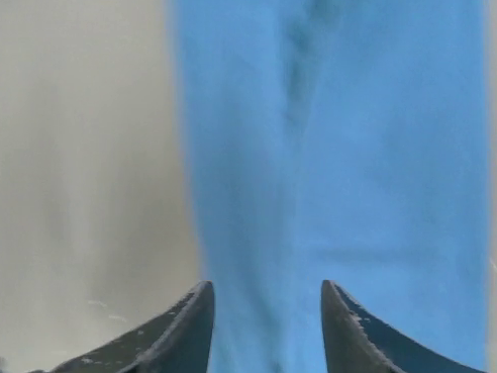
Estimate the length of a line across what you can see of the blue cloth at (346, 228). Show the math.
True size ≈ 20.7 cm
Opposite edges: (199, 232), (487, 226)
Size in the image = √((487 - 199)² + (232 - 226)²) = 288 px
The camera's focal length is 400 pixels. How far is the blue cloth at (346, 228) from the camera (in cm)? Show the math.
Depth = focal length × true size / size in the image = 400 × 20.7 / 288 = 28.8 cm
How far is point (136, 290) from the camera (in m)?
0.318
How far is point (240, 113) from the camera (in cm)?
28.7
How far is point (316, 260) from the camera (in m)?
0.292
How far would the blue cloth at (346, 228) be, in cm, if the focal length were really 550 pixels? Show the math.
Depth = focal length × true size / size in the image = 550 × 20.7 / 288 = 39.5 cm
